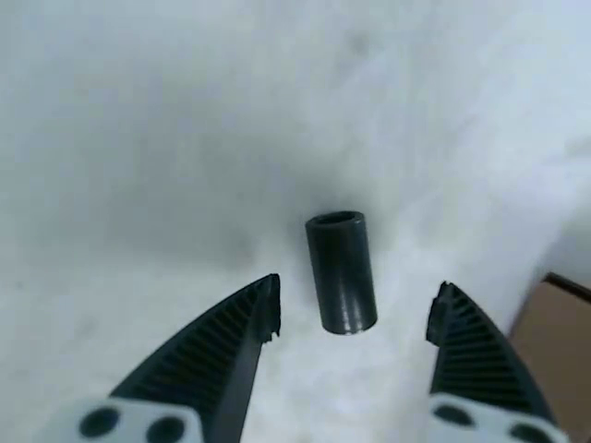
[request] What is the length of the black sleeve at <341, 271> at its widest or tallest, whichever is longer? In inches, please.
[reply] 1.5 in.
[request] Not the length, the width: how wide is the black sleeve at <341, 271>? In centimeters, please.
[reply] 1.8 cm.
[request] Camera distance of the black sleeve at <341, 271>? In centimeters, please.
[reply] 12.3 cm.
